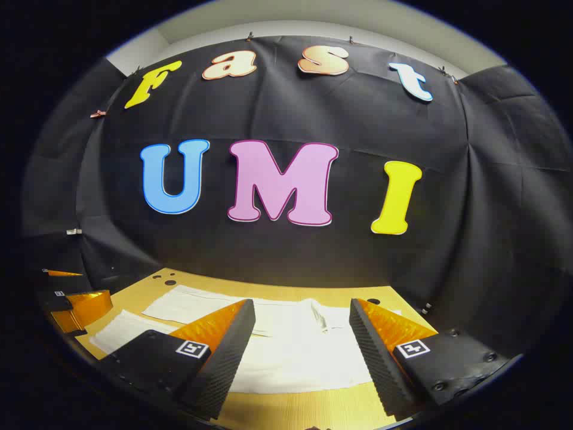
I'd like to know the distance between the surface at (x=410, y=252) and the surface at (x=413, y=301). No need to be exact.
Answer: 315 millimeters
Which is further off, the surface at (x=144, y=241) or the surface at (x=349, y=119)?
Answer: The surface at (x=144, y=241)
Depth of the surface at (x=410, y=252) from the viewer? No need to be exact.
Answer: 676 millimeters
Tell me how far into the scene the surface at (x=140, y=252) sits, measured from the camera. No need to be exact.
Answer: 660 millimeters
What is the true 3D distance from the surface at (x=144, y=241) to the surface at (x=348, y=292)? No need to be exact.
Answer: 900 millimeters
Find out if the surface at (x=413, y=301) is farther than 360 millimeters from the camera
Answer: Yes
